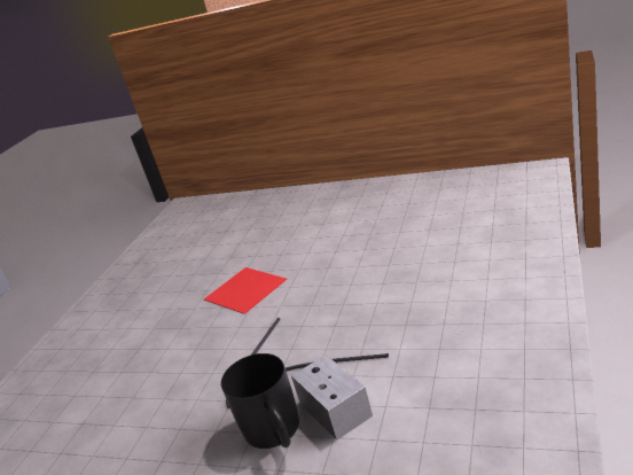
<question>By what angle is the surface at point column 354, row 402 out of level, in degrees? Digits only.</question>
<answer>89</answer>
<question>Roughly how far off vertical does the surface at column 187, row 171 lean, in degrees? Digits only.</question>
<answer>0</answer>
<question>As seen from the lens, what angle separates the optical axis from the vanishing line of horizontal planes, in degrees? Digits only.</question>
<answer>28</answer>
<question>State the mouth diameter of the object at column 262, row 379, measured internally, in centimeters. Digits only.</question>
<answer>7</answer>
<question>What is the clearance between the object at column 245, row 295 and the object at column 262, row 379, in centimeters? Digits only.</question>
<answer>21</answer>
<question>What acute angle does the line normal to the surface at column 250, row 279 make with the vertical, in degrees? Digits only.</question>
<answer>0</answer>
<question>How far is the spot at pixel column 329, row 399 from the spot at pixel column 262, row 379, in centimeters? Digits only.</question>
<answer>10</answer>
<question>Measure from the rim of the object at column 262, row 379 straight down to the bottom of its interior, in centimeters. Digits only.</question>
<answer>8</answer>
